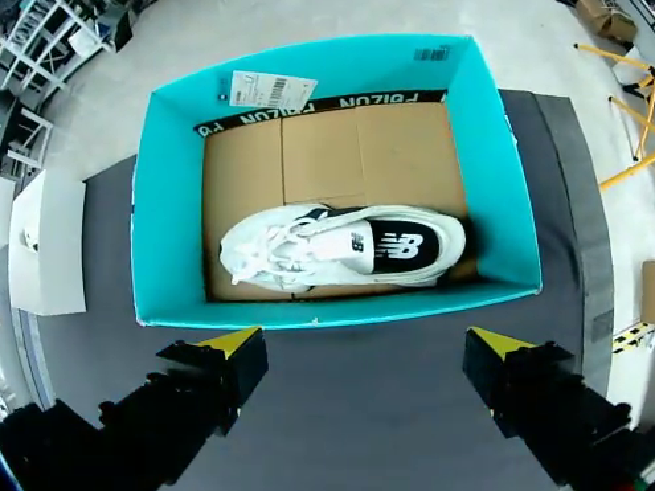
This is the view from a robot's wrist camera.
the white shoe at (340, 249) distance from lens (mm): 284
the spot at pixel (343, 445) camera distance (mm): 350
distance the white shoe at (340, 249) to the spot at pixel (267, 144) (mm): 219
